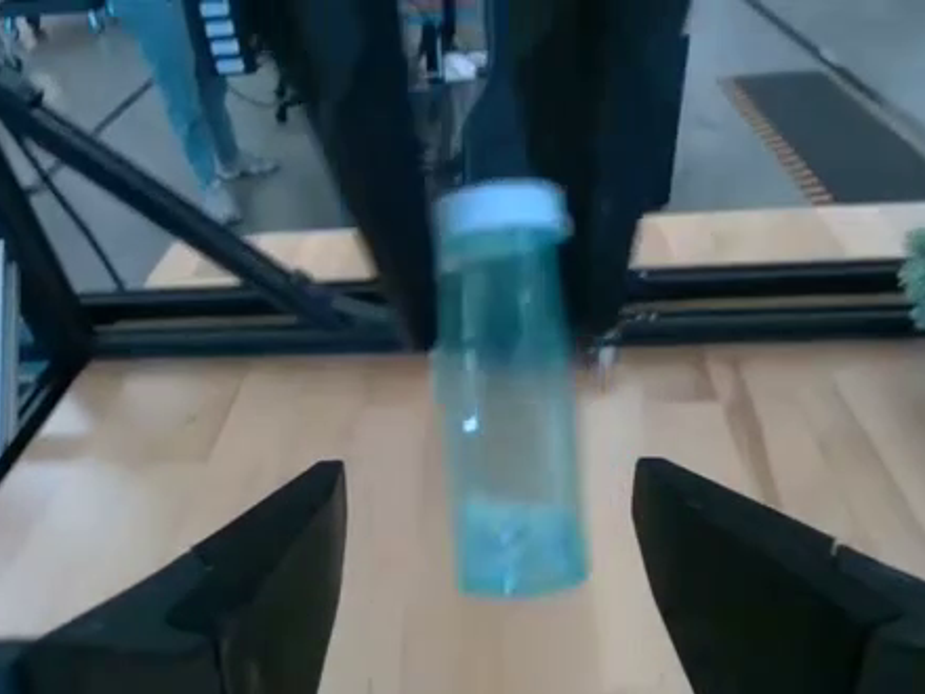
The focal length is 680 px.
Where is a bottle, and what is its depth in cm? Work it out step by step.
Position in the image: (505, 343)
Opposite edges: (494, 182), (517, 596)
Size in the image = sqrt((517 - 494)^2 + (596 - 182)^2) = 415 px
True size ≈ 6.0 cm
Distance = focal length * true size / size in the image = 680 * 6.0 / 415 = 9.8 cm
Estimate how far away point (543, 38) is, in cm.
11.5
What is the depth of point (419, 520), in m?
0.385
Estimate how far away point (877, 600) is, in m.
0.062
